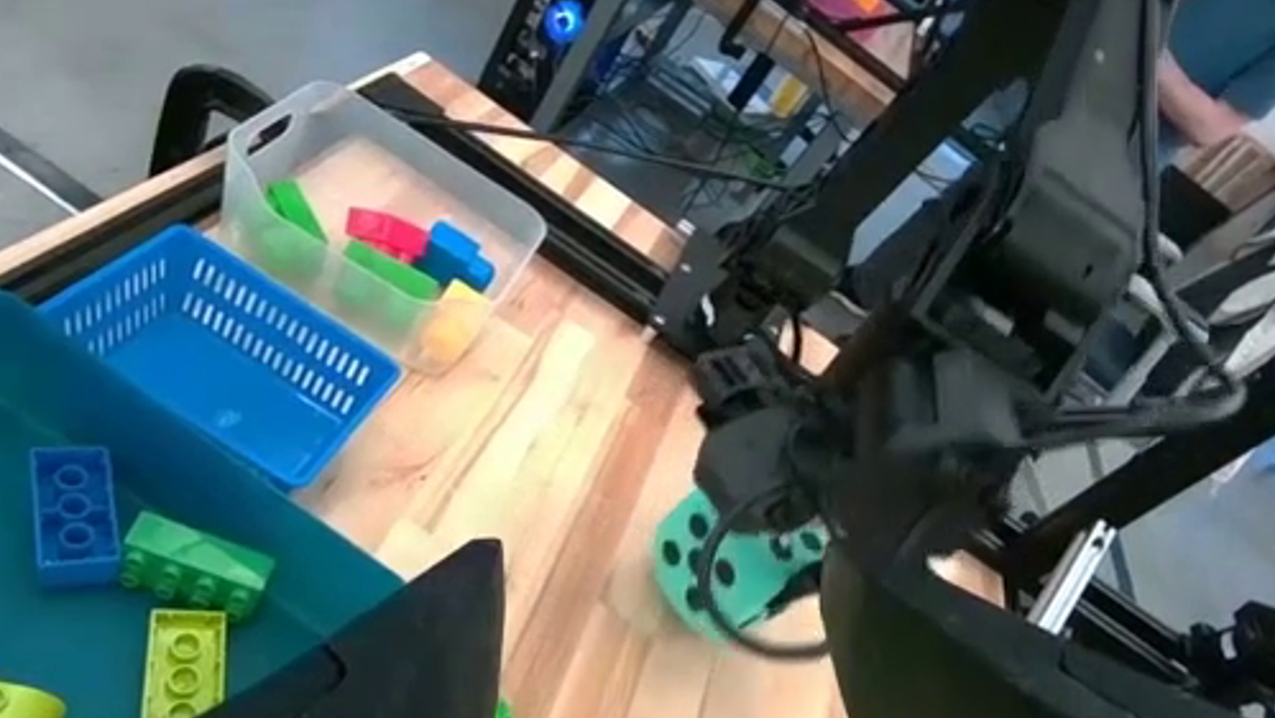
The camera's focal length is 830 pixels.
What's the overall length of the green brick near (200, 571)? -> 0.063 m
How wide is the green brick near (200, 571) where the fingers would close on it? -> 0.034 m
